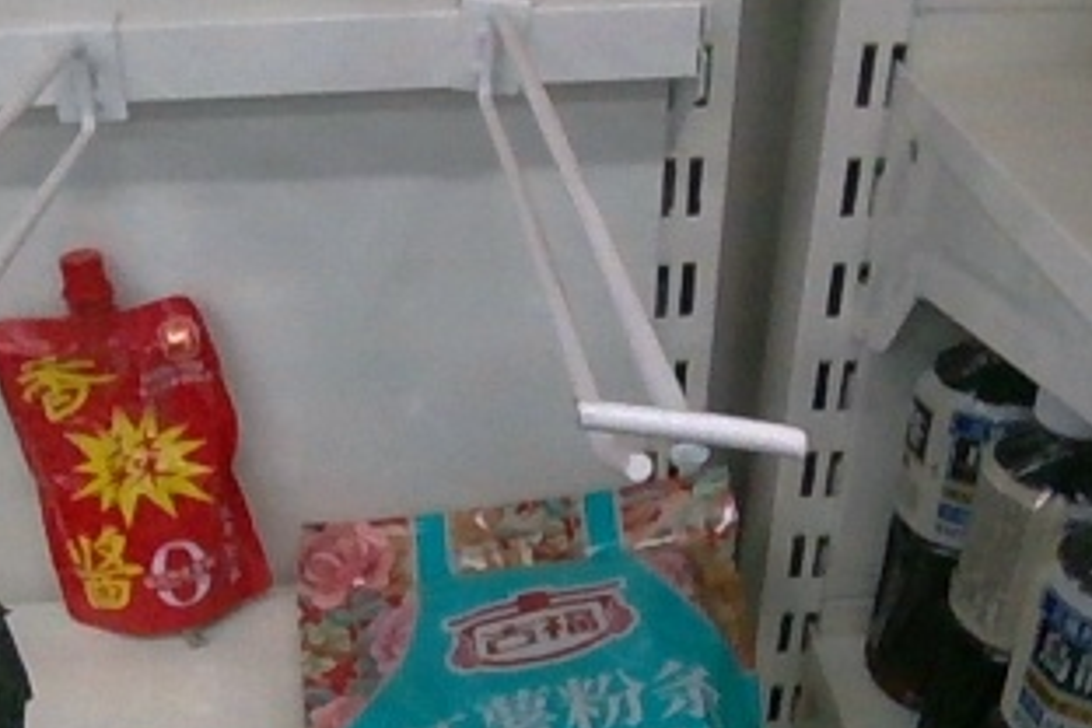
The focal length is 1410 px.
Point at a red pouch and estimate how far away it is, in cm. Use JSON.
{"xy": [120, 404], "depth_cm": 59.6}
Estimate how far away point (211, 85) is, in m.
0.512
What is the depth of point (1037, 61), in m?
0.563
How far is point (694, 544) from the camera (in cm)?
63.0
